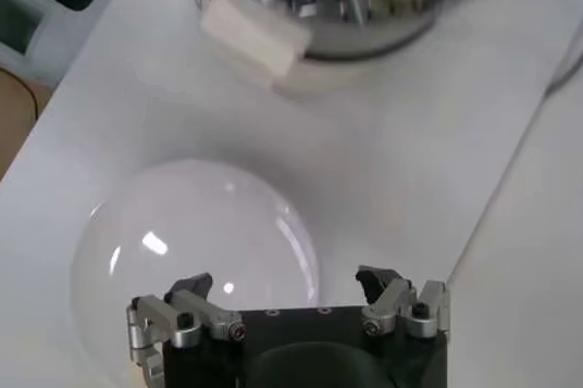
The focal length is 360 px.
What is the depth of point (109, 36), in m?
0.45
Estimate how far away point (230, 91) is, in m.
0.48
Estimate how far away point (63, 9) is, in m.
0.92
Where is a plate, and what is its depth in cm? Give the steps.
Position in the image: (188, 260)
Endpoints: (72, 289), (298, 215)
Apparent size = sqrt((298 - 72)^2 + (289 - 215)^2) = 238 px
Real size: about 30.2 cm
Depth = focal length * real size / apparent size = 360 * 30.2 / 238 = 45.7 cm
